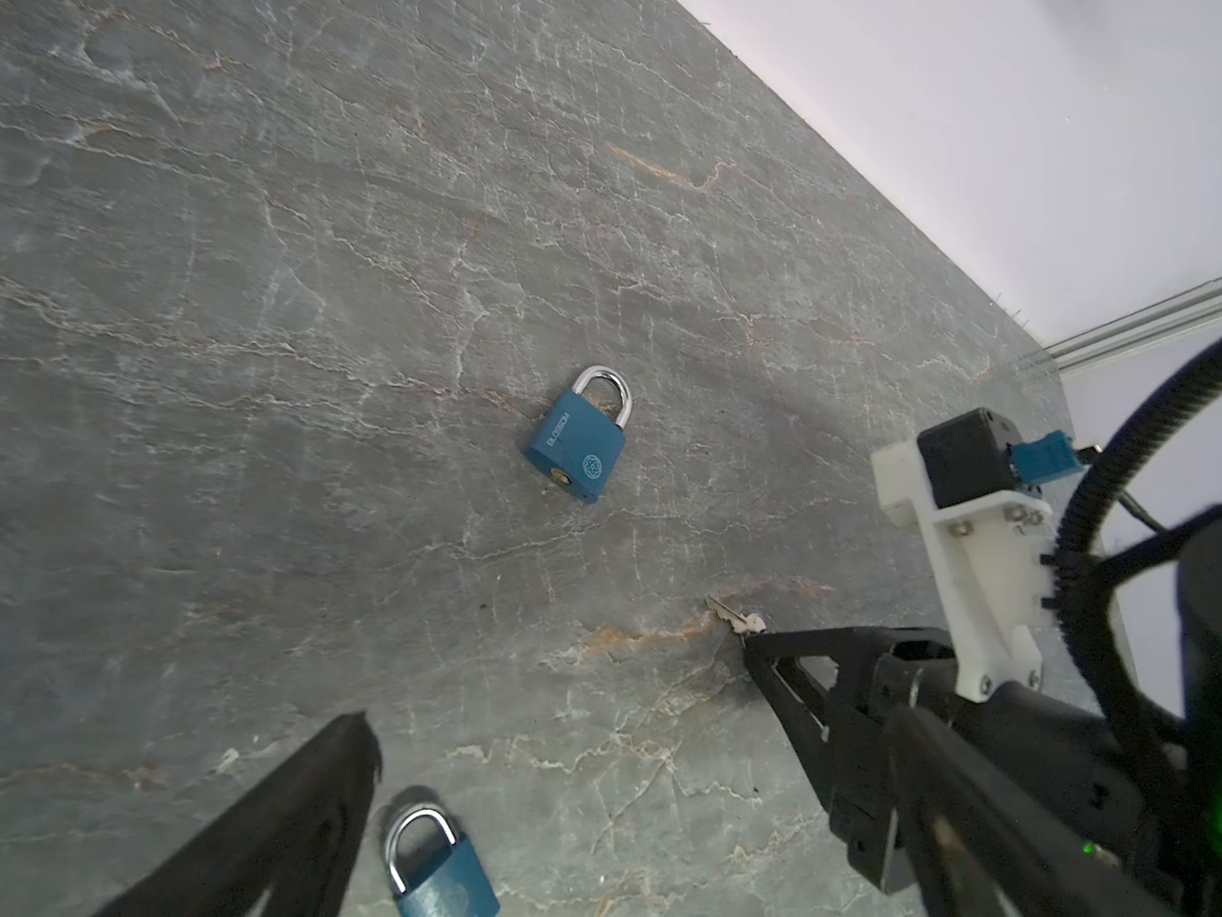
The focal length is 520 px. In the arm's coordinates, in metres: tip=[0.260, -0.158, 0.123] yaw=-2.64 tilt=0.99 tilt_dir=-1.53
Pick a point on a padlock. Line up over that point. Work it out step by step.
Padlock: pixel (573, 450)
Where the gripper would land: (435, 716)
Error right in the image: about 0.042 m
Error up in the image: about 0.097 m
Image right, in the arm's axes = (cos(yaw), sin(yaw)) = (cos(-2.64), sin(-2.64)) = (-0.877, -0.481)
Image up, in the arm's axes = (-sin(yaw), cos(yaw)) = (0.481, -0.877)
Move = error right * image right + error up * image up = 0.042 * (-0.877, -0.481) + 0.097 * (0.481, -0.877) = (0.010, -0.105) m
New position = tip + move = (0.260, -0.158) + (0.010, -0.105) = (0.270, -0.263) m
Distance to move = sqrt(0.010^2 + (-0.105)^2) = 0.105 m
Lined up before the move (within 0.02 m)? 0.105 >= 0.02, so no
